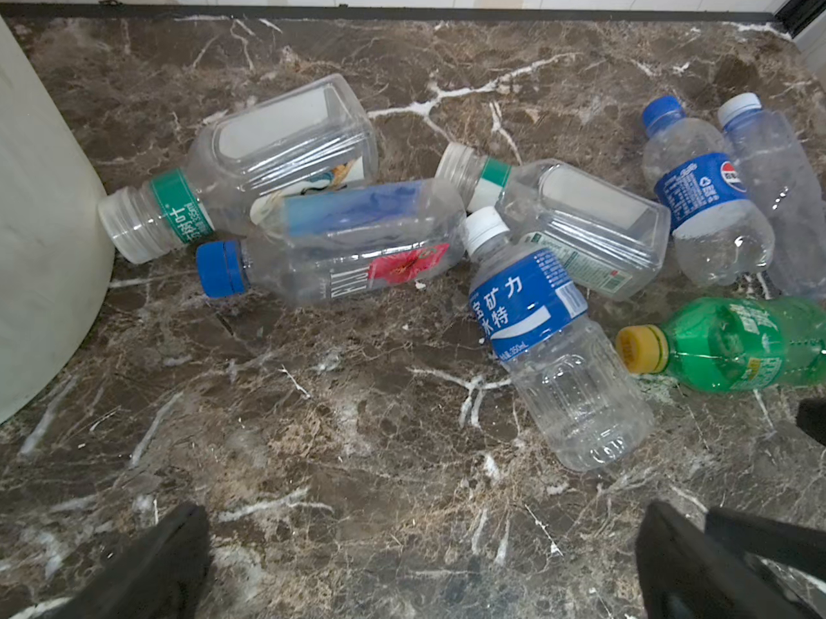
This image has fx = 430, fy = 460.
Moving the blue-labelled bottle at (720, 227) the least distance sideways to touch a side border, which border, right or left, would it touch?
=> right
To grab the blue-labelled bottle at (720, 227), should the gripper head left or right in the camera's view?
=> right
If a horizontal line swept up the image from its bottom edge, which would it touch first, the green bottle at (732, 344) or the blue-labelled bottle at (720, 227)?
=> the green bottle
